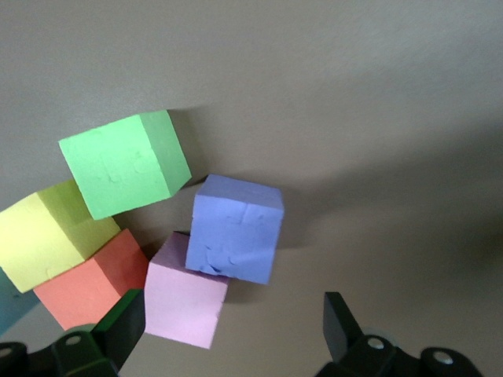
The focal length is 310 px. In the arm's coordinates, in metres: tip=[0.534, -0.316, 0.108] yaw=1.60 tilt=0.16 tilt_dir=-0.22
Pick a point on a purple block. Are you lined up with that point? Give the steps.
Purple block: pixel (238, 214)
Spot straight below the gripper: (242, 260)
Offset right in the image ≈ -0.002 m
Offset up in the image ≈ 0.035 m
Image right, in the arm's axes = (cos(yaw), sin(yaw)) = (cos(1.60), sin(1.60)) = (-0.029, 1.000)
Image up, in the arm's axes = (-sin(yaw), cos(yaw)) = (-1.000, -0.029)
Move = offset right · image right + offset up · image up = -0.002 · (-0.029, 1.000) + 0.035 · (-1.000, -0.029) = (-0.035, -0.003) m
Target = tip + move = (0.534, -0.316) + (-0.035, -0.003) = (0.499, -0.319) m
Distance to move = √((-0.035)² + (-0.003)²) = 0.035 m
Lined up (within 0.02 m)? 0.035 ≥ 0.02, so no
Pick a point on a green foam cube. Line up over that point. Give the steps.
Green foam cube: pixel (128, 165)
Spot straight below the gripper: (242, 260)
Offset right in the image ≈ -0.074 m
Offset up in the image ≈ 0.070 m
Image right, in the arm's axes = (cos(yaw), sin(yaw)) = (cos(1.60), sin(1.60)) = (-0.029, 1.000)
Image up, in the arm's axes = (-sin(yaw), cos(yaw)) = (-1.000, -0.029)
Move = offset right · image right + offset up · image up = -0.074 · (-0.029, 1.000) + 0.070 · (-1.000, -0.029) = (-0.068, -0.076) m
Target = tip + move = (0.534, -0.316) + (-0.068, -0.076) = (0.466, -0.392) m
Distance to move = √((-0.068)² + (-0.076)²) = 0.102 m
Lined up before moving (within 0.02 m)? 0.102 ≥ 0.02, so no
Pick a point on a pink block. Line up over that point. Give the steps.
Pink block: pixel (184, 298)
Spot straight below the gripper: (242, 260)
Offset right in the image ≈ -0.045 m
Offset up in the image ≈ -0.033 m
Image right, in the arm's axes = (cos(yaw), sin(yaw)) = (cos(1.60), sin(1.60)) = (-0.029, 1.000)
Image up, in the arm's axes = (-sin(yaw), cos(yaw)) = (-1.000, -0.029)
Move = offset right · image right + offset up · image up = -0.045 · (-0.029, 1.000) + (-0.033) · (-1.000, -0.029) = (0.034, -0.044) m
Target = tip + move = (0.534, -0.316) + (0.034, -0.044) = (0.568, -0.360) m
Distance to move = √(0.034² + (-0.044)²) = 0.056 m
Lined up before moving (within 0.02 m)? 0.056 ≥ 0.02, so no
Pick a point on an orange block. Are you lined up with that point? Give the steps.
Orange block: pixel (79, 296)
Spot straight below the gripper: (242, 260)
Offset right in the image ≈ -0.127 m
Offset up in the image ≈ -0.031 m
Image right, in the arm's axes = (cos(yaw), sin(yaw)) = (cos(1.60), sin(1.60)) = (-0.029, 1.000)
Image up, in the arm's axes = (-sin(yaw), cos(yaw)) = (-1.000, -0.029)
Move = offset right · image right + offset up · image up = -0.127 · (-0.029, 1.000) + (-0.031) · (-1.000, -0.029) = (0.035, -0.126) m
Target = tip + move = (0.534, -0.316) + (0.035, -0.126) = (0.569, -0.442) m
Distance to move = √(0.035² + (-0.126)²) = 0.131 m
Lined up (within 0.02 m)? 0.131 ≥ 0.02, so no
